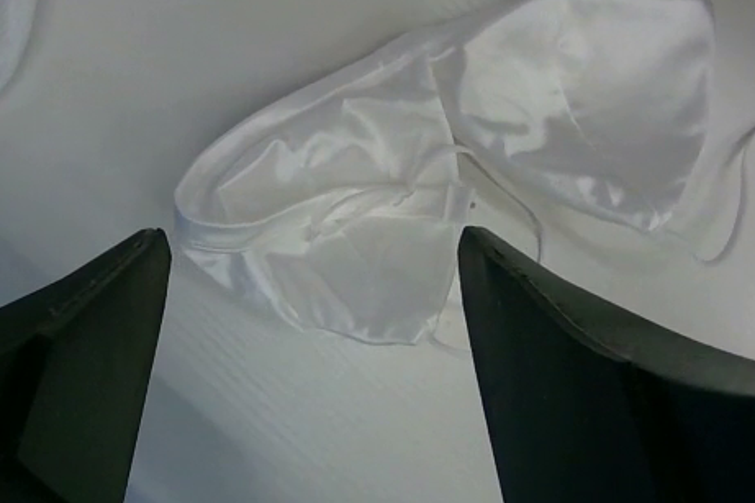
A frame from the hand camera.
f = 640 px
**Question:** Fingertips to the bra at pixel (495, 138), what's the distance? Measure in centimeters.
**Answer:** 19.6

